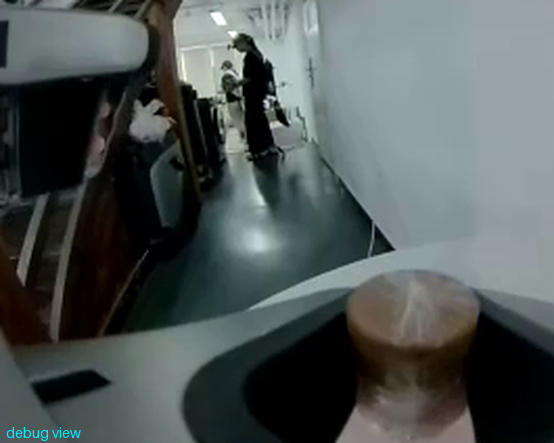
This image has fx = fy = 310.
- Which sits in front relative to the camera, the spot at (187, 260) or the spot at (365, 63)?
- the spot at (365, 63)
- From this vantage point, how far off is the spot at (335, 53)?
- 1.97m
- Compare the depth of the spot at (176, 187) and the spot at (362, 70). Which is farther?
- the spot at (176, 187)
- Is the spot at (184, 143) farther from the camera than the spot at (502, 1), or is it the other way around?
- the spot at (184, 143)
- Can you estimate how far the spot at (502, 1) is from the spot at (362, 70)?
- 1.09m
